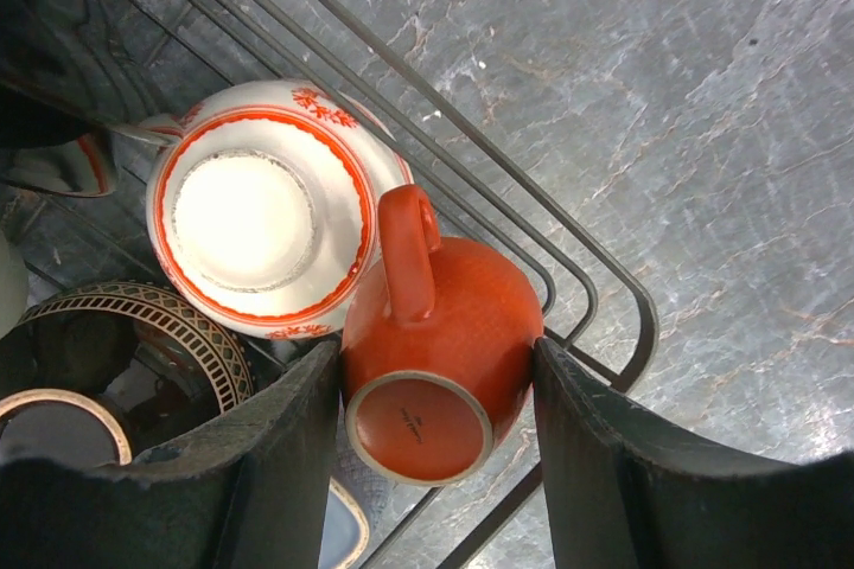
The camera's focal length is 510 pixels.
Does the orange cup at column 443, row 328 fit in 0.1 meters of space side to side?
yes
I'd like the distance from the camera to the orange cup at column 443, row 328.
approximately 5.0 inches
